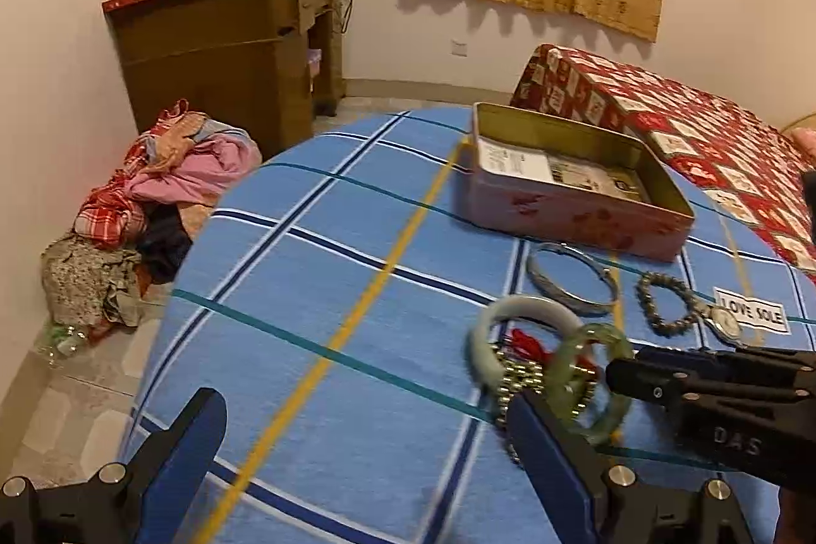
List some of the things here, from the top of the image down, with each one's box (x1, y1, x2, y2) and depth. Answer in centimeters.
- pile of clothes: [42, 100, 261, 340]; 95.1 cm
- silver bangle: [527, 243, 620, 317]; 22.6 cm
- dark bead bracelet: [636, 272, 700, 337]; 23.5 cm
- white jade bangle: [468, 295, 582, 390]; 18.7 cm

